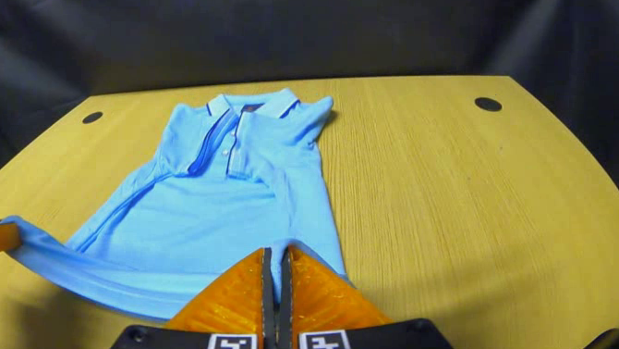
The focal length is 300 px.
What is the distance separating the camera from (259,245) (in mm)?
295

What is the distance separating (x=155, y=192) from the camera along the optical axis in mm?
357

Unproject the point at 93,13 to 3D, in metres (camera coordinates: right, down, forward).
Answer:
(-0.483, -0.391, 0.436)

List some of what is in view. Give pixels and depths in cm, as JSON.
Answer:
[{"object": "shirt", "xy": [200, 210], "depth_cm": 33.5}, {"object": "table", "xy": [477, 201], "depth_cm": 32.0}]

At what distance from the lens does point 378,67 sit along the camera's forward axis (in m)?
0.610

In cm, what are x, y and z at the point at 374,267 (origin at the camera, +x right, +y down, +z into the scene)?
(6.4, 10.3, 26.8)

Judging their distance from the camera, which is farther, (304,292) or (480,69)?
(480,69)

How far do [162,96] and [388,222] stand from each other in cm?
57.2

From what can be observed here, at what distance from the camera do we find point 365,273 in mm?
264

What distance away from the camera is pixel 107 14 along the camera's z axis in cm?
44.9

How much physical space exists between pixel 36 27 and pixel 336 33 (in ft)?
2.537

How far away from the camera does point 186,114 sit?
1.698 ft

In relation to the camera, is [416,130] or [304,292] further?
[416,130]

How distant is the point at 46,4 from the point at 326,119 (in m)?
0.743

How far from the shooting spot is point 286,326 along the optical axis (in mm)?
86

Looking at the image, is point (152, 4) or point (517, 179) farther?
point (152, 4)

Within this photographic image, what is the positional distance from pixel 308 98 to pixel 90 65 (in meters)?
0.574

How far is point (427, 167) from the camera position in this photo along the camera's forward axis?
382 millimetres
